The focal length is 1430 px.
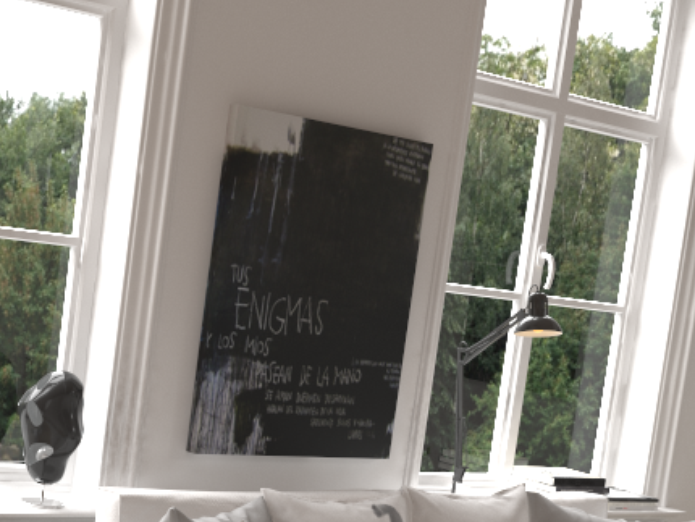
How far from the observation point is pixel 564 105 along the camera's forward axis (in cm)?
478

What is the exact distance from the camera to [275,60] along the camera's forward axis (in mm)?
3817

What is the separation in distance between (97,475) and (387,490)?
2.55 ft

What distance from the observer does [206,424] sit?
12.2 feet

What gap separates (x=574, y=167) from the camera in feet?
16.0

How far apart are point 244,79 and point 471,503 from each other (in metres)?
1.26

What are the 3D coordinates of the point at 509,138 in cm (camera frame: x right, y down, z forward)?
(51, -39, 468)

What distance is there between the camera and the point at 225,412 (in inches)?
148

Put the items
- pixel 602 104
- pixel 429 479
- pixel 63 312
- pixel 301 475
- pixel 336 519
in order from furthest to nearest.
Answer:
pixel 602 104
pixel 429 479
pixel 301 475
pixel 63 312
pixel 336 519

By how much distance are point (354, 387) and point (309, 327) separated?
9.6 inches

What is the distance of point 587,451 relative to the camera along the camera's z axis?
5.06 m

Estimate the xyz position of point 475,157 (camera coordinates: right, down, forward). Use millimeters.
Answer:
(399, -319, 4593)

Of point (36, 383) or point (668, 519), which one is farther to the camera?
point (668, 519)

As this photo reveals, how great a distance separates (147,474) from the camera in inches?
144

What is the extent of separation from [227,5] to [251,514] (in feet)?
4.26

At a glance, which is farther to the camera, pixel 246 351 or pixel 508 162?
pixel 508 162

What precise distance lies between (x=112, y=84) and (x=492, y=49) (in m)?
1.39

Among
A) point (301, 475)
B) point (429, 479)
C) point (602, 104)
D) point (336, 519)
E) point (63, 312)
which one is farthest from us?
point (602, 104)

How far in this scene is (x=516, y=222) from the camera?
473 cm

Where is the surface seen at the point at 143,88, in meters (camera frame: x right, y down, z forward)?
(-0.51, -0.43, 3.63)

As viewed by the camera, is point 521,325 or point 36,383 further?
point 521,325

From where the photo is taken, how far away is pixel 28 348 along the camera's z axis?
12.0ft

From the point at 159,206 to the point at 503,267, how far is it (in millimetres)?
1467
